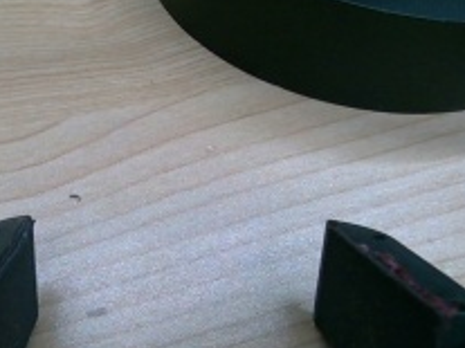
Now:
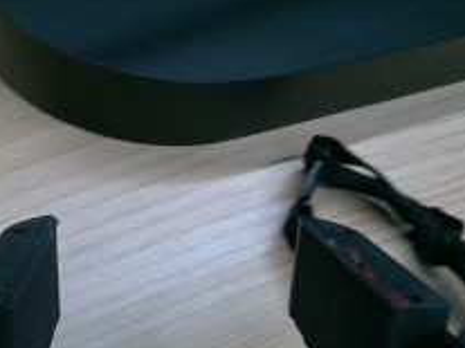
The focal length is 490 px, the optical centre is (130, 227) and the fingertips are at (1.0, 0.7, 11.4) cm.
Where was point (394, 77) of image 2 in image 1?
out of view
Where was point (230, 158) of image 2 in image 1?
out of view
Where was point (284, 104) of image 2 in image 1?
out of view
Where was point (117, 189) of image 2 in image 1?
[328, 160]
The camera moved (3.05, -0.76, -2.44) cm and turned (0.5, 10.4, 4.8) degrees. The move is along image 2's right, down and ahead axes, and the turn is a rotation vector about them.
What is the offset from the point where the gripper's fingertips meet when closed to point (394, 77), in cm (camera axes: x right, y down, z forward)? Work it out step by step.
In image 1: out of view, so can't triangulate
Depth by eye: about 18.2 cm
Right of the camera = (x - centre x) * depth / focal length = (394 - 130) * 18.2 / 490 = 9.8 cm
Down from the camera = (y - centre y) * depth / focal length = (77 - 227) * 18.2 / 490 = -5.6 cm
Offset = (right, down, depth) - fingertips = (9.8, -5.6, 18.2) - (1.0, 0.7, 11.4) = (8.8, -6.3, 6.8) cm
Between the fingers? no
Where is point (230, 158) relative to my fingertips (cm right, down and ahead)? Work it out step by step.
In image 1: out of view, so can't triangulate
Depth by eye: about 17.2 cm
Right of the camera = (x - centre x) * depth / focal length = (230 - 130) * 17.2 / 490 = 3.5 cm
Down from the camera = (y - centre y) * depth / focal length = (158 - 227) * 17.2 / 490 = -2.4 cm
Offset = (right, down, depth) - fingertips = (3.5, -2.4, 17.2) - (1.0, 0.7, 11.4) = (2.5, -3.1, 5.8) cm
Between the fingers? no
